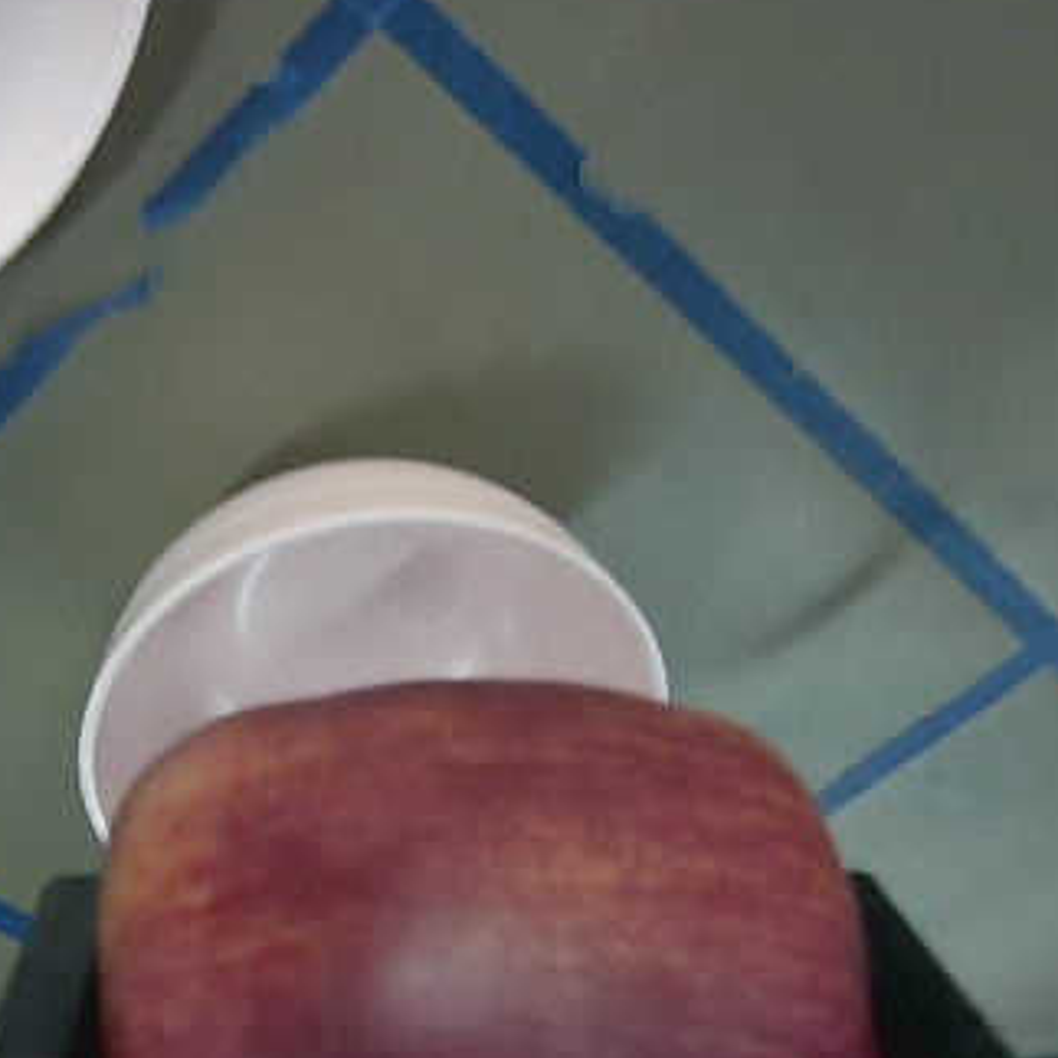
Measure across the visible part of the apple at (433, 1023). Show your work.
True size ≈ 6.4 cm
Edges: (103, 1023), (869, 1023)
Size in pixels = 869 − 103 = 766 px
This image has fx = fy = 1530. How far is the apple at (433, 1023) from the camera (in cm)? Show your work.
Distance from the camera = focal length × true size / size in pixels = 1530 × 6.4 / 766 = 12.8 cm
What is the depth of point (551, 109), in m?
0.292
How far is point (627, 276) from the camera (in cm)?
31.4
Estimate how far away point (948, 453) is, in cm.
34.9
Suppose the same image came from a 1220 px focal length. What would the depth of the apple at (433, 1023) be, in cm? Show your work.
Distance from the camera = focal length × true size / size in pixels = 1220 × 6.4 / 766 = 10.2 cm
